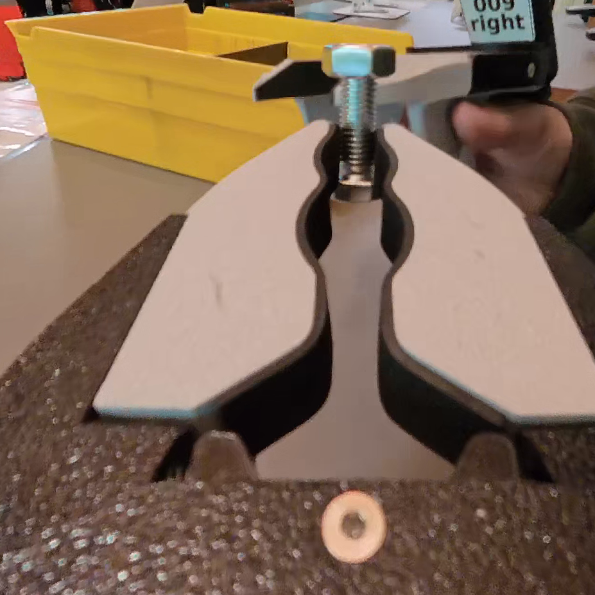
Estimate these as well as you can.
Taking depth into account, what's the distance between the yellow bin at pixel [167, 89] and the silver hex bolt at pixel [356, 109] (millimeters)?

288mm

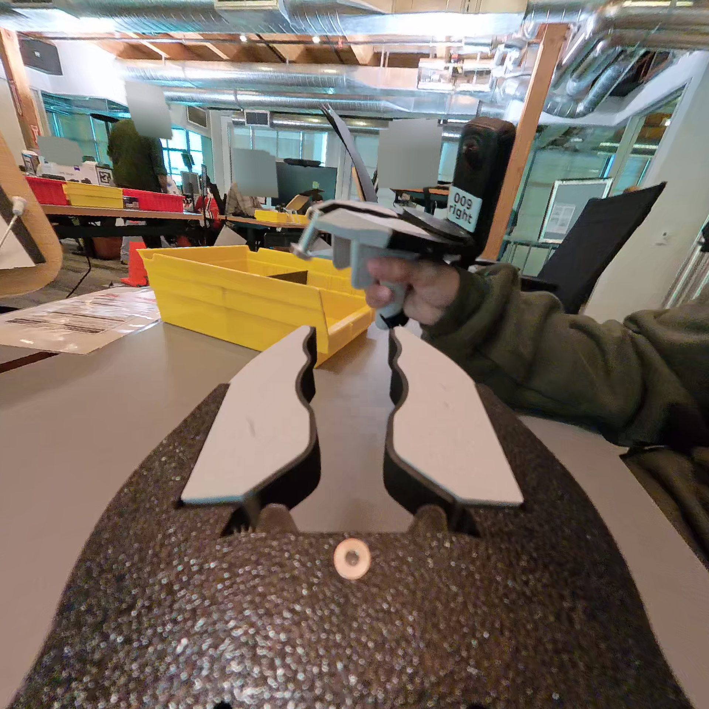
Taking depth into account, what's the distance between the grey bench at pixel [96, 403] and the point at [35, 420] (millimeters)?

38mm

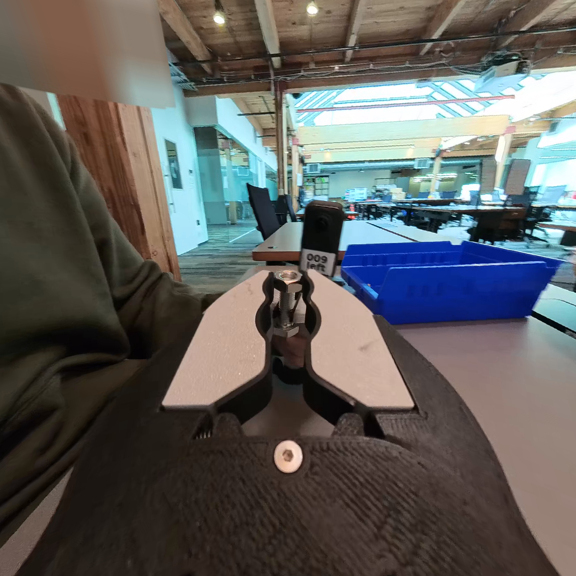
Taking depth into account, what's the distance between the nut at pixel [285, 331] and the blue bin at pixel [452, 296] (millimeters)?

349mm

